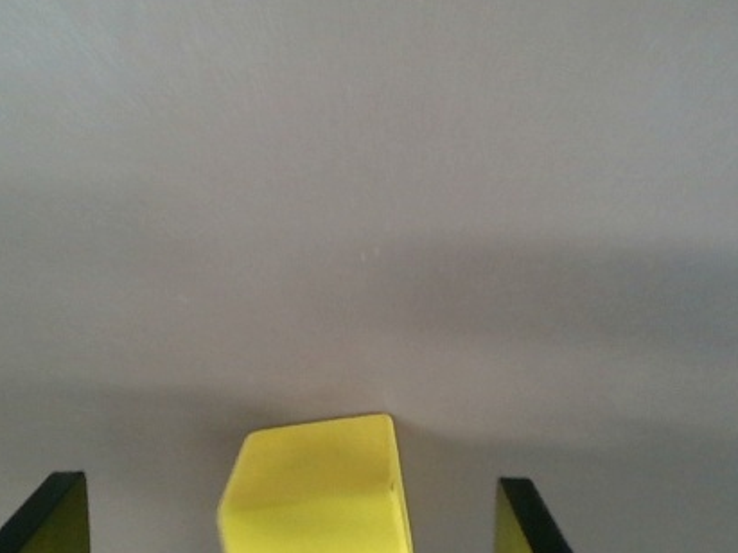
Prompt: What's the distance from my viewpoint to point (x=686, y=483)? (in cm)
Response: Relative to the camera, point (x=686, y=483) sits at a depth of 24.4 centimeters.

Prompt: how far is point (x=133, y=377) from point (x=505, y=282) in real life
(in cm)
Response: distance from point (x=505, y=282) to point (x=133, y=377) is roughly 12.9 centimeters

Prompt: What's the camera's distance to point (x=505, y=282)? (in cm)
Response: Point (x=505, y=282) has a depth from the camera of 23.0 centimeters.

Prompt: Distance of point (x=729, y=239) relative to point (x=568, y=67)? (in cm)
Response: The distance from point (x=568, y=67) to point (x=729, y=239) is 7.7 centimeters.

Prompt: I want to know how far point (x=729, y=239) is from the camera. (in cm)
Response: The depth of point (x=729, y=239) is 22.7 centimeters.

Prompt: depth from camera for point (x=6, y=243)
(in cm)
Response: The distance from the camera to point (x=6, y=243) is 22.7 centimeters.

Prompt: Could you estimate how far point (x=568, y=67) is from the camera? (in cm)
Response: The z-distance from the camera to point (x=568, y=67) is 21.7 centimeters.

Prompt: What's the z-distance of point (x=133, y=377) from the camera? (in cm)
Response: The photo places point (x=133, y=377) at a depth of 23.6 centimeters.

